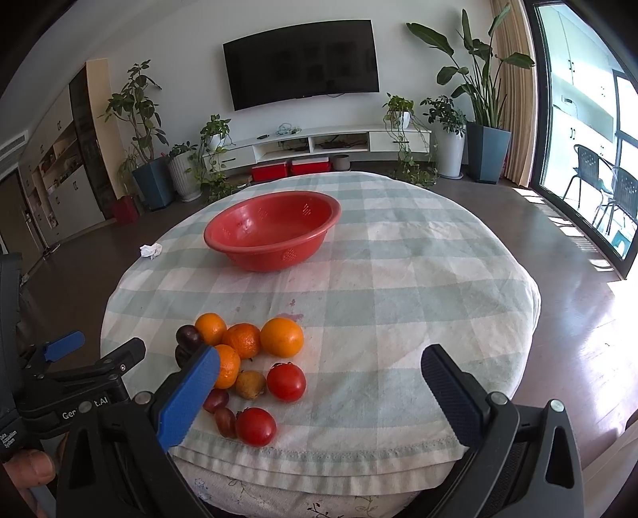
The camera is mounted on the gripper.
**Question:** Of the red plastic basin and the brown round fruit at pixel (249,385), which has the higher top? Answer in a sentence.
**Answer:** The red plastic basin is taller.

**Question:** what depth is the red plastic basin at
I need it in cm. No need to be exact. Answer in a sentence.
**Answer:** It's about 41 centimeters away.

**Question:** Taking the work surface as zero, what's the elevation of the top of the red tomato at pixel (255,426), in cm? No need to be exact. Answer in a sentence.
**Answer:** Its top is 3 centimeters up.

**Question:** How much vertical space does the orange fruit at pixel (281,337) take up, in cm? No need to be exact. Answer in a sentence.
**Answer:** It's 3 centimeters tall.

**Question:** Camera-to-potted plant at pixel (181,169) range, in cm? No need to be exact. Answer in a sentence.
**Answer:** It's roughly 190 centimeters from the lens.

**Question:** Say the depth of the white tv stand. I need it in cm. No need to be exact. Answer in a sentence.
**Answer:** I'd estimate 203 centimeters.

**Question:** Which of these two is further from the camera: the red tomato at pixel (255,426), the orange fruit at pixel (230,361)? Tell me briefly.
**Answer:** Farther: the orange fruit

